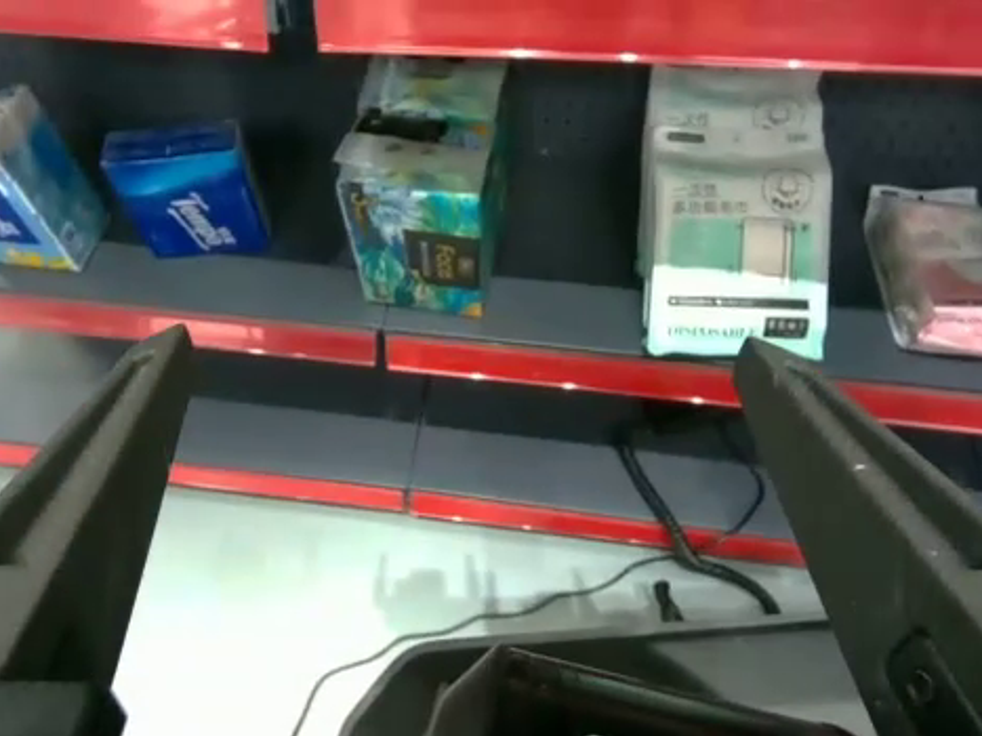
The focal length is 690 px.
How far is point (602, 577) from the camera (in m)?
1.12
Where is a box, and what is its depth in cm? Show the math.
Pixel: (177, 169)
Opposite edges: (121, 198), (255, 186)
Apparent size = sqrt((255 - 121)^2 + (198 - 186)^2) = 135 px
Actual size: about 14.5 cm
Depth = focal length * actual size / apparent size = 690 * 14.5 / 135 = 74.1 cm
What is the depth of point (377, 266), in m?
0.71
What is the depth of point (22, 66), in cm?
86.7
